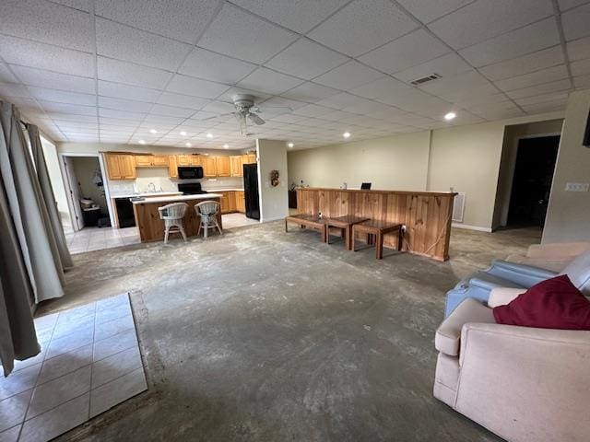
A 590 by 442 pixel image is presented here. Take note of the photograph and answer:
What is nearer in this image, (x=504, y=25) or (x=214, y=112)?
(x=504, y=25)

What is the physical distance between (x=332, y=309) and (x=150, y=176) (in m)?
7.55

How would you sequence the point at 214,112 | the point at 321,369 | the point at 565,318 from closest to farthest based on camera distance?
the point at 565,318 < the point at 321,369 < the point at 214,112

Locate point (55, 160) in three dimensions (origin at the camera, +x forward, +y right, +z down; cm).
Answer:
(603, -621, -157)

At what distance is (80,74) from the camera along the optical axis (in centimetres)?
230

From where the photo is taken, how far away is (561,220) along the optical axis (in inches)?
139

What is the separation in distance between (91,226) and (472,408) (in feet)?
30.2

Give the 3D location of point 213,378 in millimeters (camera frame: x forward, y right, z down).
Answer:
(1640, -576, 1116)

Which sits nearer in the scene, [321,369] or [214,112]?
[321,369]

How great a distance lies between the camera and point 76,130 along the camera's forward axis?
485cm

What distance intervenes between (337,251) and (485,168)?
408cm

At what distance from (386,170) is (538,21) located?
5485 mm

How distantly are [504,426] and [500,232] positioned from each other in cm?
555

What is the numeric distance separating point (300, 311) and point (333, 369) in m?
0.77

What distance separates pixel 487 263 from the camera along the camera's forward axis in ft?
11.7

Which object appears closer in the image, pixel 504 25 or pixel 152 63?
pixel 504 25

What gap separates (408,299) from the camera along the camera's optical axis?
2578mm

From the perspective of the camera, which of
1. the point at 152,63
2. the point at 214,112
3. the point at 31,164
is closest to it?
the point at 152,63

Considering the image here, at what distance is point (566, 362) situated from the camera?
965 millimetres

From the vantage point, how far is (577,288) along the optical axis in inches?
50.9

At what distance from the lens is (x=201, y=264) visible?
375 centimetres

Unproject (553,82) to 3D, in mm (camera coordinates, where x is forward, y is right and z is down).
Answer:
(2895, 3222, -1729)

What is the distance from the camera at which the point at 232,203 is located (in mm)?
8812
